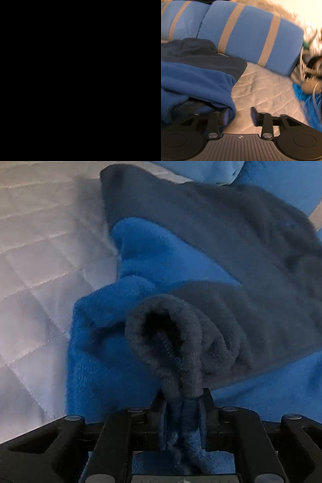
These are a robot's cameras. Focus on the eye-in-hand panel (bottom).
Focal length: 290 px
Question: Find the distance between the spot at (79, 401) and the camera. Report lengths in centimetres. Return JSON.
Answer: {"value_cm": 14.5}

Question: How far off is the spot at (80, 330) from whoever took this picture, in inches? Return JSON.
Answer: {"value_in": 6.6}

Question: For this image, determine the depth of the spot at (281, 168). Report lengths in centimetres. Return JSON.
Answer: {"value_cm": 41.4}

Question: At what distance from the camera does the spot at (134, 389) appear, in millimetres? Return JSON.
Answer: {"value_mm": 150}

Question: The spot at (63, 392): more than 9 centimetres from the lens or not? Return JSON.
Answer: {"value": true}

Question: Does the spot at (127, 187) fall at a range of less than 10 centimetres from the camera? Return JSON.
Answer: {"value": false}

